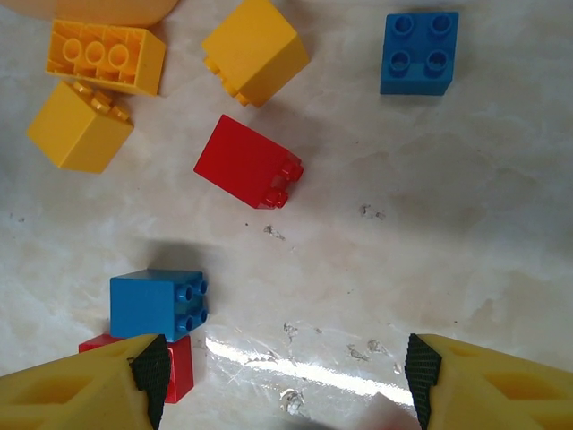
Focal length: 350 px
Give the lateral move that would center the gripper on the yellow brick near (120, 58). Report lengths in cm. 9.4 centimetres left to line up with the yellow brick near (120, 58).
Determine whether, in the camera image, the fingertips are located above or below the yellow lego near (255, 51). The fingertips appear below the yellow lego near (255, 51) in the camera image.
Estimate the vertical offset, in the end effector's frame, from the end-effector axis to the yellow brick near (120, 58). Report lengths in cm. In the tool frame, the vertical correction needed to align with the yellow brick near (120, 58) is 6.8 centimetres up.
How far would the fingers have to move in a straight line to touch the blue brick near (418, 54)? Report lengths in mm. Looks like 141 millimetres.
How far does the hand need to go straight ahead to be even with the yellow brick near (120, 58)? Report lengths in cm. Looks like 15.0 centimetres.
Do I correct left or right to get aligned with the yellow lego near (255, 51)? Left, no doubt.
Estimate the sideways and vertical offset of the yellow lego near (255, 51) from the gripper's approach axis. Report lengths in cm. The sideways and vertical offset from the gripper's axis to the yellow lego near (255, 51) is 1.5 centimetres left and 7.2 centimetres up.
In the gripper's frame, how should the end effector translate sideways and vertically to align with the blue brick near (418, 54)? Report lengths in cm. The sideways and vertical offset from the gripper's axis to the blue brick near (418, 54) is 6.0 centimetres right and 7.1 centimetres up.
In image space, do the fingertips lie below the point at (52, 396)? No.
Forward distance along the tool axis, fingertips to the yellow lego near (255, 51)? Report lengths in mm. 114 millimetres more.
